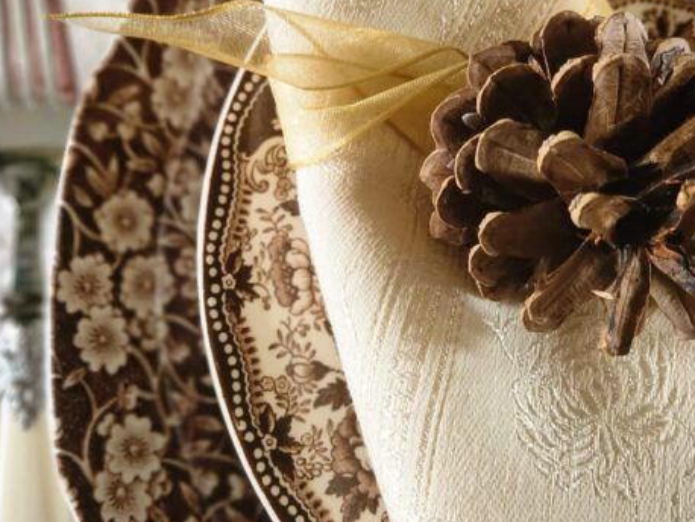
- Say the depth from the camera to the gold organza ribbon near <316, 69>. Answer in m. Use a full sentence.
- Along the camera's viewing axis, the gold organza ribbon near <316, 69> is 0.310 m out.
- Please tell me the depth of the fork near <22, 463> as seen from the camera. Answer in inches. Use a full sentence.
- The fork near <22, 463> has a depth from the camera of 13.8 in.
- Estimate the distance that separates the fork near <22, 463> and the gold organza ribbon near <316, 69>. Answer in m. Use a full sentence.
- The vector from the fork near <22, 463> to the gold organza ribbon near <316, 69> has a length of 0.115 m.
